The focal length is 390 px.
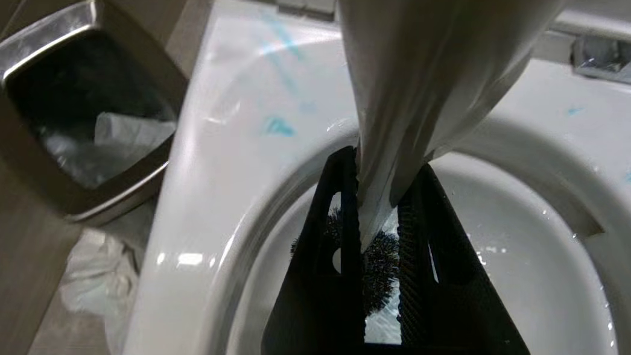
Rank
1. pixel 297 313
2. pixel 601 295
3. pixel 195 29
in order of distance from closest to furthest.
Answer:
pixel 297 313 < pixel 601 295 < pixel 195 29

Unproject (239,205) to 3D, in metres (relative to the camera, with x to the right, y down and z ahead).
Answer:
(-0.045, 0.017, 0.239)

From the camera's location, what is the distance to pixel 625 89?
260mm

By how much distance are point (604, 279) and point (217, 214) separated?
0.936 feet

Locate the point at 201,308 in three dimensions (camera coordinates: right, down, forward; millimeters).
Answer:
(-63, 74, 221)

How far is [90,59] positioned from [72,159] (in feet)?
0.434

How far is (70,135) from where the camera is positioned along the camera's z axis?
449 millimetres

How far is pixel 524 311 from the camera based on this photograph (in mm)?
328

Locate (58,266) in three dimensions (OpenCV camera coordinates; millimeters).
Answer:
(-403, 140, 631)

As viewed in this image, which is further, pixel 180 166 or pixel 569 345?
pixel 569 345

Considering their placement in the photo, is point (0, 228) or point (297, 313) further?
point (0, 228)

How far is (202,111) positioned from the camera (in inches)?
10.14

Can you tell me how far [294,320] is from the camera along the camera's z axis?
0.076m

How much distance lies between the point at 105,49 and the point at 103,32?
2.4cm

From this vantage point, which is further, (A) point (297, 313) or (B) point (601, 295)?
(B) point (601, 295)

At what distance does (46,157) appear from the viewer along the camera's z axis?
38.9 cm

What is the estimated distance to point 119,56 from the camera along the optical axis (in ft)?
1.488

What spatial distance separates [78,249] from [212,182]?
1.648 feet

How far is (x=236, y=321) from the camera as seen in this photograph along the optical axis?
274 mm

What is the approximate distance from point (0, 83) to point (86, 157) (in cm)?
10.8

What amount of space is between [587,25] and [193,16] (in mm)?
756

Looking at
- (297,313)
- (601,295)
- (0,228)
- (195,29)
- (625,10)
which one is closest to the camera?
(297,313)

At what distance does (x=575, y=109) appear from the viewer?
0.256m
